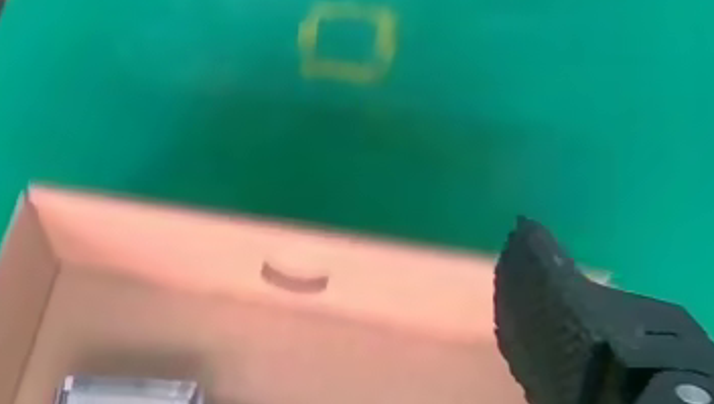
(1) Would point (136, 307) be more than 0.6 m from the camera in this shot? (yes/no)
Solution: no
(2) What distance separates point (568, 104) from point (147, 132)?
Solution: 0.163 m
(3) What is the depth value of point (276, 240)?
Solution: 0.264 m
